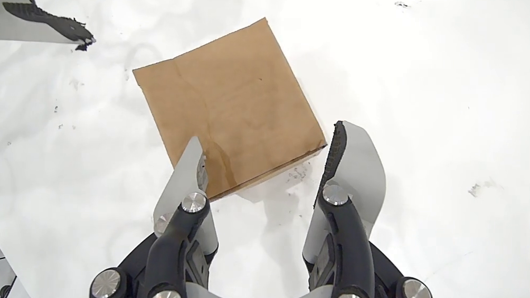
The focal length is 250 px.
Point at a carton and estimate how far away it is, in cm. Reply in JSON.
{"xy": [232, 108], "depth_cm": 13.0}
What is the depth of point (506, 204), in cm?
17.3
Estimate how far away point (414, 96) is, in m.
0.196
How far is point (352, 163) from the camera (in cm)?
8.1
